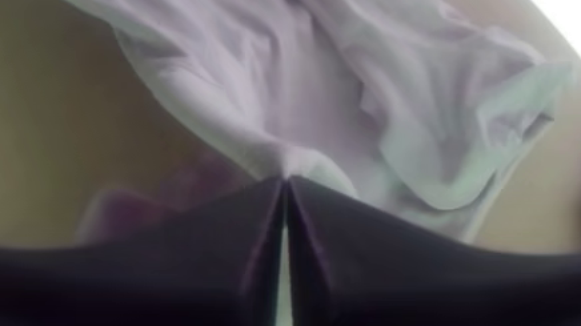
**Which has the lower depth value, the point at (360, 32) or the point at (1, 265)? Reply in plain English.**
The point at (1, 265) is in front.

**Which has the lower depth value, the point at (469, 36) or the point at (23, 93)? Reply in plain English.**
The point at (23, 93) is in front.

**Which has the lower depth value, the point at (565, 133) or the point at (281, 139)? Reply in plain English.**
The point at (281, 139) is in front.

**Estimate the camera's range to the point at (513, 248). Reply in plain English.**
Around 36.0 centimetres.

